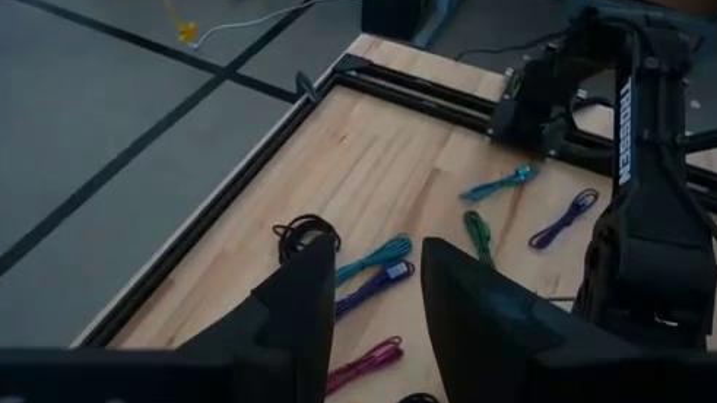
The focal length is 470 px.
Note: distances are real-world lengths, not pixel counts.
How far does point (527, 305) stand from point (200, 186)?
1908mm

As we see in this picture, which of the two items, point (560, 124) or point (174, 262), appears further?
point (560, 124)

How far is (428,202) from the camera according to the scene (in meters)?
0.753

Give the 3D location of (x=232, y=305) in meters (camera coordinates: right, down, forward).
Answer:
(-0.167, 0.138, 0.629)

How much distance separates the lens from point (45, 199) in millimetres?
1801

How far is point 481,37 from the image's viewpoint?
2.653m

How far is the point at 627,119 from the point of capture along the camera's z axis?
387mm

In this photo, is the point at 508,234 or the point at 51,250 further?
the point at 51,250

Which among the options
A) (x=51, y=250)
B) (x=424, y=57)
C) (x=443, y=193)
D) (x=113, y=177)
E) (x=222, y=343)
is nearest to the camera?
(x=222, y=343)

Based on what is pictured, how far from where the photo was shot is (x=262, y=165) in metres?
0.785

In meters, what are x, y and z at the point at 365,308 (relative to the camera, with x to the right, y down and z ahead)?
(0.009, 0.141, 0.632)

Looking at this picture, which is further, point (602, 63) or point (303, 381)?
point (602, 63)

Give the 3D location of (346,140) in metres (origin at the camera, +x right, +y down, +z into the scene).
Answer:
(-0.022, -0.107, 0.832)

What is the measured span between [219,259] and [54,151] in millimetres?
1724

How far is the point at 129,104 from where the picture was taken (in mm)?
2168

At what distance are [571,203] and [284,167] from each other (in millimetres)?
468

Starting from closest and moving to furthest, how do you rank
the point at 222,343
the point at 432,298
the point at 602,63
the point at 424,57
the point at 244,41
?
1. the point at 222,343
2. the point at 432,298
3. the point at 602,63
4. the point at 424,57
5. the point at 244,41

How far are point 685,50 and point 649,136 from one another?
0.090 m

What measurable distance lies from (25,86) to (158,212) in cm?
115.1

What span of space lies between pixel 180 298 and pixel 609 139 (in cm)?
74.7

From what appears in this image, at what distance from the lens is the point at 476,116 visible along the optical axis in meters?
0.869

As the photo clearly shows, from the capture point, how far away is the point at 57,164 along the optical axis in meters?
1.913

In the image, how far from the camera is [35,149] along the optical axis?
1.962 metres
